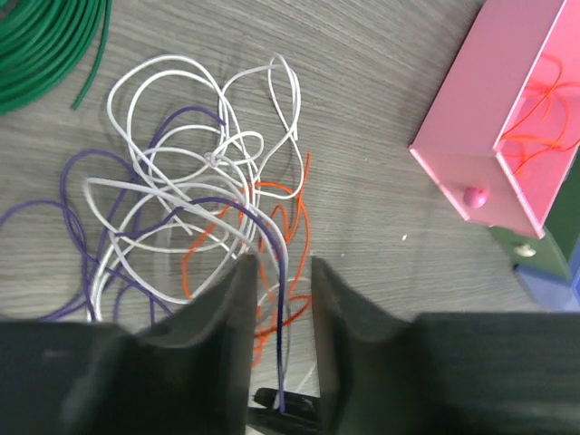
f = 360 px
Operator: Could you tell me how far to the left or right the pink box near x=514, y=38 is from the fingers? Roughly is fine. Reply in plain English.
Robot: Should be 0.18 m to the right.
Operator: What's the spacing between the jaw tips and the green drawer near x=548, y=254? Roughly is fine. Reply in plain English.
Robot: Around 0.40 m, I'd say.
Operator: gripper pushed 0.5 m where it points... still short of the pink box near x=514, y=38? Answer yes or no.
Robot: no
